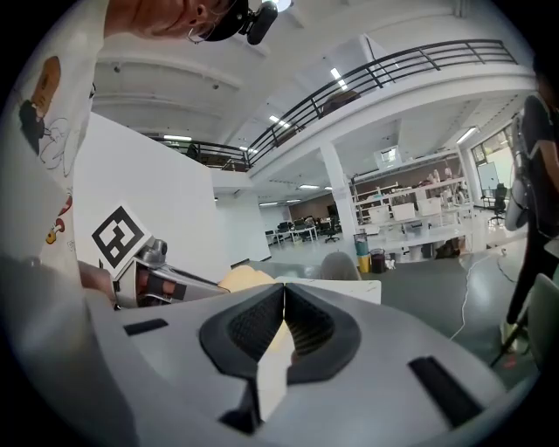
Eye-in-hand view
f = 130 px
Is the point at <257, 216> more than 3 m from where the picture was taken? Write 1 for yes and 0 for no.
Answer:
1
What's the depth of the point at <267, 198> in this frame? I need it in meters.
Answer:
5.73 m
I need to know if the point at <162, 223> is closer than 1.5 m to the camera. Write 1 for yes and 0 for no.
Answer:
1
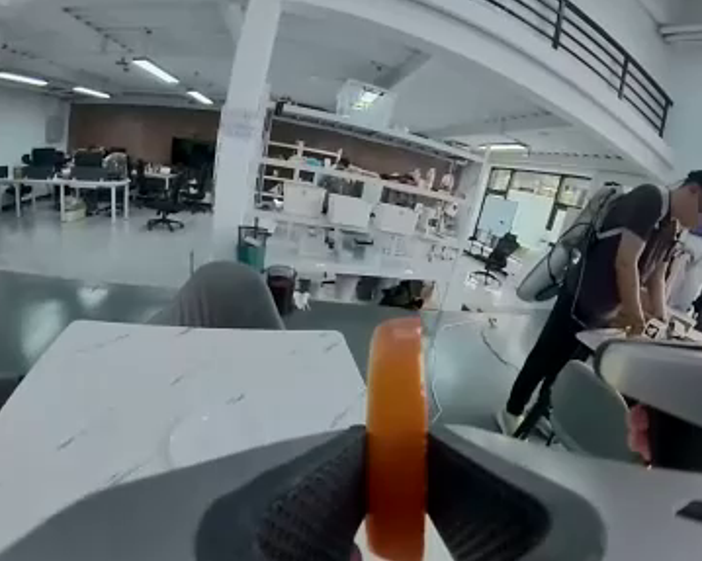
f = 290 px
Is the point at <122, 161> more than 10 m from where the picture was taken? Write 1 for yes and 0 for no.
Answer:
0
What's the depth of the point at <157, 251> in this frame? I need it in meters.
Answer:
3.72 m
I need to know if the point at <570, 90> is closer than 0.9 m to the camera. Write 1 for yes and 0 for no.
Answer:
0
